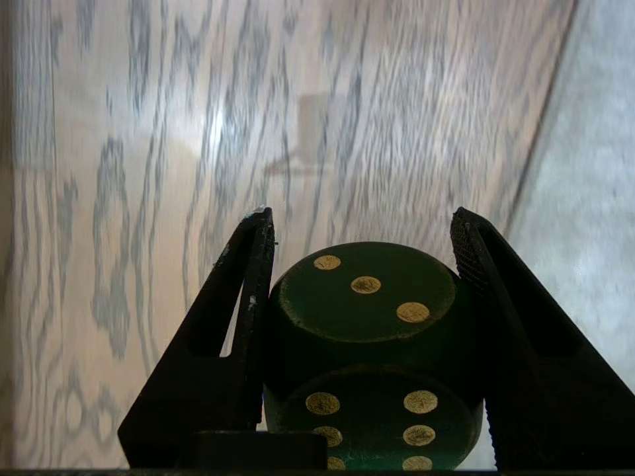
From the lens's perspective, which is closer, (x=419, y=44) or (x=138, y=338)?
(x=419, y=44)

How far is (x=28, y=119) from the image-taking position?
357mm

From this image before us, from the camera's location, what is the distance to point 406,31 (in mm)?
362

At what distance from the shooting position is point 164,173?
1.255 ft

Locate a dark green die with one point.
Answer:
(368,344)

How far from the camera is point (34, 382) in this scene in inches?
17.28

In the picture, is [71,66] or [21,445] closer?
[71,66]

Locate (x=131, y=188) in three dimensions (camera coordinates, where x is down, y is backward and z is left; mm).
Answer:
(-43, -384, 164)

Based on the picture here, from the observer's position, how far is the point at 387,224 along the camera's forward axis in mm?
420

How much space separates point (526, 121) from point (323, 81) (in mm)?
193

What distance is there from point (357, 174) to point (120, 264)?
23.6 centimetres

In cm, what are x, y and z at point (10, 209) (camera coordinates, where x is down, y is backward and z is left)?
(-2.4, -38.0, 26.7)

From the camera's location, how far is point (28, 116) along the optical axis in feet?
1.167

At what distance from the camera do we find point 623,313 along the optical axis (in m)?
0.481

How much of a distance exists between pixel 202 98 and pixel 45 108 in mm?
125

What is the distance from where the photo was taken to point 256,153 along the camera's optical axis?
38.4 cm

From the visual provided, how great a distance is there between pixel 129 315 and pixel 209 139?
191mm
